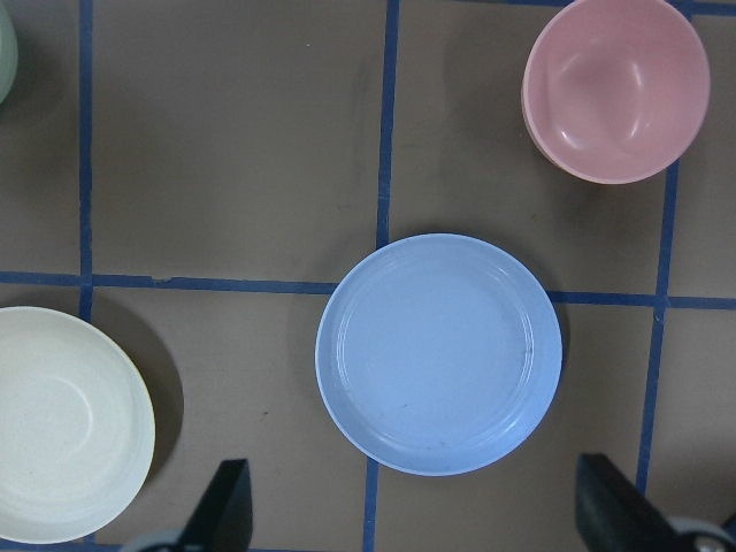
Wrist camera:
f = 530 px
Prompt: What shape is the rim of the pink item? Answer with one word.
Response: Round

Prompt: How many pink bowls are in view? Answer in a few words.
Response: Just one bowl

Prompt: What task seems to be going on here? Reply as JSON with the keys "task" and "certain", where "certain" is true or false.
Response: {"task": "picking up or arranging dishes on a surface", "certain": false}

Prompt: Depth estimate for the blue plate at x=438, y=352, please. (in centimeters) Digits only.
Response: 45.6

